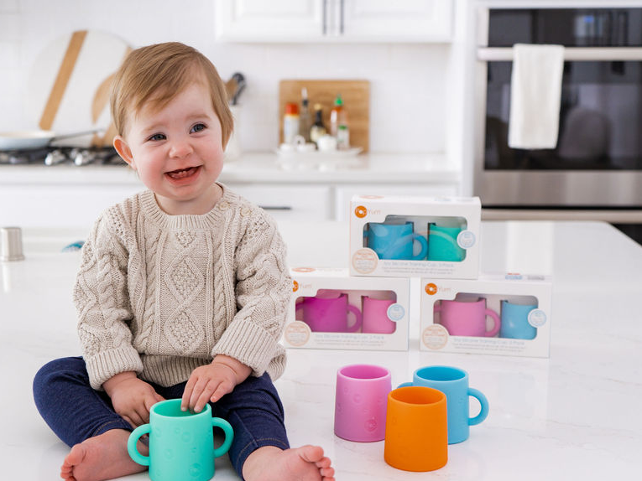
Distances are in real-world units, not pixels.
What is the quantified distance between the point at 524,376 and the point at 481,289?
166mm

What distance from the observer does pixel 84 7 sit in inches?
138

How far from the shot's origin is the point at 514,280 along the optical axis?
134 centimetres

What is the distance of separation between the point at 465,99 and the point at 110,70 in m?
1.52

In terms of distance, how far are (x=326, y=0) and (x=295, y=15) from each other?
0.40 ft

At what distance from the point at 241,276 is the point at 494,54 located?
1990 millimetres

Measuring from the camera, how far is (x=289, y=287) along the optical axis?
117cm

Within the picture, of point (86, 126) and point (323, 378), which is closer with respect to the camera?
point (323, 378)

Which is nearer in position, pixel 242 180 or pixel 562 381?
pixel 562 381

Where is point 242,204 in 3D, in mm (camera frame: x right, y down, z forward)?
(-108, -49, 1155)

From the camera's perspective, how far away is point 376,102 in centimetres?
360

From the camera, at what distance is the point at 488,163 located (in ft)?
9.76

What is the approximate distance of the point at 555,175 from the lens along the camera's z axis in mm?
2982

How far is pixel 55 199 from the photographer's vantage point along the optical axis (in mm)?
2980

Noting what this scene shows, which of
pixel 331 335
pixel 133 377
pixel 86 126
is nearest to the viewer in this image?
pixel 133 377

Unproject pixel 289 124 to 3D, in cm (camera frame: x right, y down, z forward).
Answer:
(-13, -47, 344)

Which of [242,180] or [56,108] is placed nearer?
[242,180]

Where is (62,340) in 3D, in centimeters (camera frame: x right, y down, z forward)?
(-42, 16, 136)

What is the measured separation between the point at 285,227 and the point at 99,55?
177cm

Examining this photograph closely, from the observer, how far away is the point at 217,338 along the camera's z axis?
1.10 metres

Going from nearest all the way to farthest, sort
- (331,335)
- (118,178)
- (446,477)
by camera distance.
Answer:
(446,477)
(331,335)
(118,178)

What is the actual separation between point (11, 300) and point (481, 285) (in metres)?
0.86

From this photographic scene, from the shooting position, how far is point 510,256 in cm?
188
